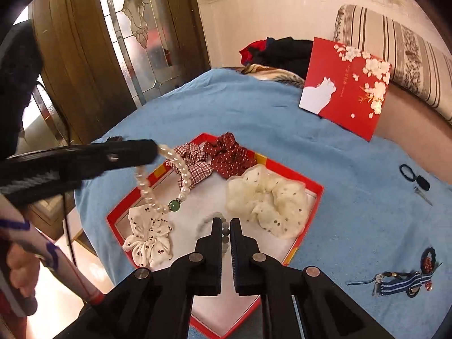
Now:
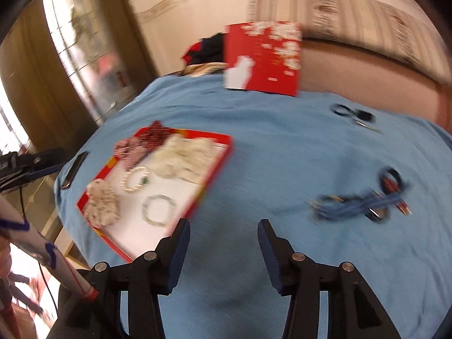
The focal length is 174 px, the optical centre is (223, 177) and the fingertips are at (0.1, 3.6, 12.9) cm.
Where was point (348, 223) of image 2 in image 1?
[393, 298]
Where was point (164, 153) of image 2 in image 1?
[245, 188]
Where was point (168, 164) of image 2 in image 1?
[248, 205]
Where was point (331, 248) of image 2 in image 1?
[379, 319]
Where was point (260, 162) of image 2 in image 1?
[341, 222]
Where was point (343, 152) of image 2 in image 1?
[405, 226]
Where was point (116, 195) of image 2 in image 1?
[169, 227]
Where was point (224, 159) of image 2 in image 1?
[313, 213]
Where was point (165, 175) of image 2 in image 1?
[241, 216]
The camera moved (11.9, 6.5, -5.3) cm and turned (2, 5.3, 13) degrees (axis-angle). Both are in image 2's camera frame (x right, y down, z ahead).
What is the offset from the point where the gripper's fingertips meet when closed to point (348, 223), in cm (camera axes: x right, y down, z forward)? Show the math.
Match in image 1: (393, 298)
Lens distortion: too large to triangulate
Estimated depth ≈ 18.6 cm
Right of the camera ≈ 17.0 cm
Down from the camera ≈ 6.3 cm
From the fingertips = (right, down, depth) − fingertips = (17.0, 6.3, 18.6) − (0.1, 3.6, 12.9) = (16.9, 2.7, 5.7) cm
Between the fingers? no
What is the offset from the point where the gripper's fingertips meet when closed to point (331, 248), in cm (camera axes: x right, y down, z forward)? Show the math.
Match in image 1: (379, 319)
Lens distortion: too large to triangulate
Estimated depth ≈ 17.3 cm
Right of the camera ≈ 13.5 cm
Down from the camera ≈ 8.9 cm
From the fingertips = (right, down, depth) − fingertips = (13.5, 8.9, 17.3) − (0.1, 3.6, 12.9) = (13.4, 5.3, 4.4) cm
Between the fingers? no
